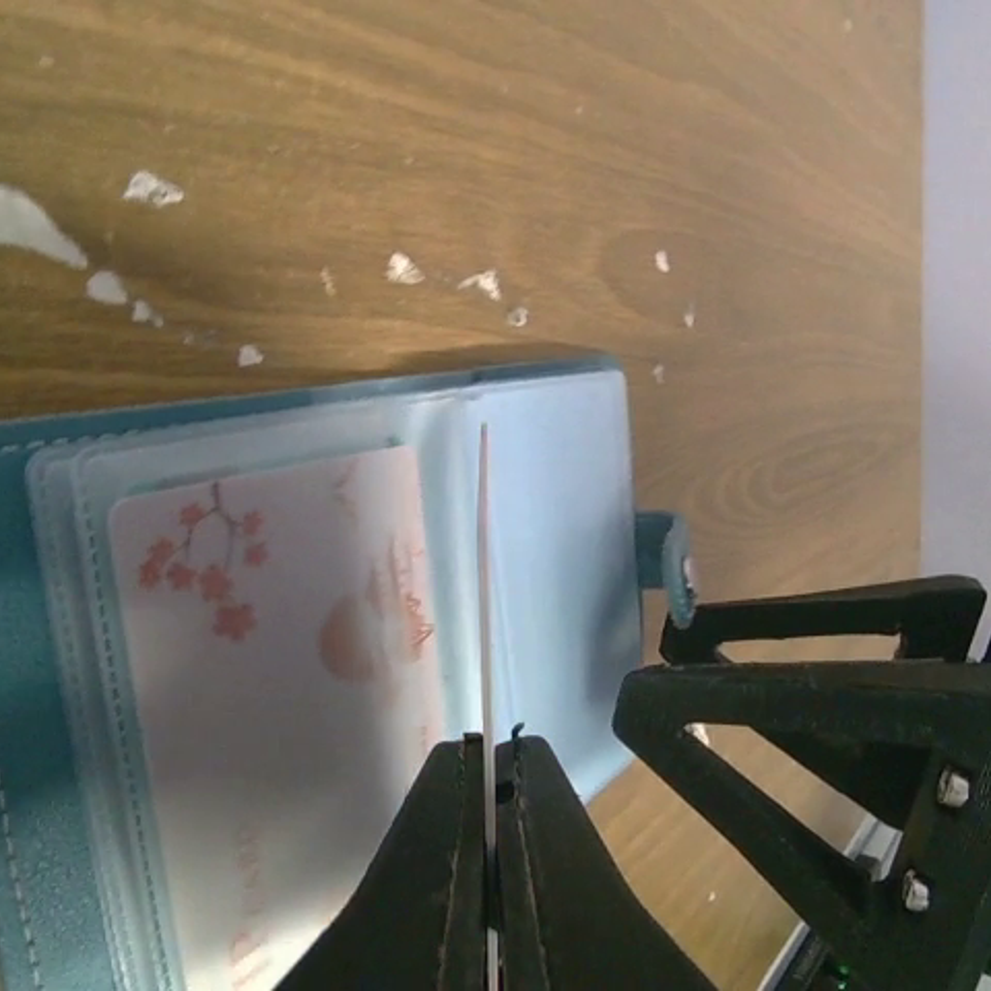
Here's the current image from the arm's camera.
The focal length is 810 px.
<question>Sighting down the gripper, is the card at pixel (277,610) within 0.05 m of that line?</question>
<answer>Yes</answer>
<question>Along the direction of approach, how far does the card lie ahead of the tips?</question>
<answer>It's 0.027 m.</answer>
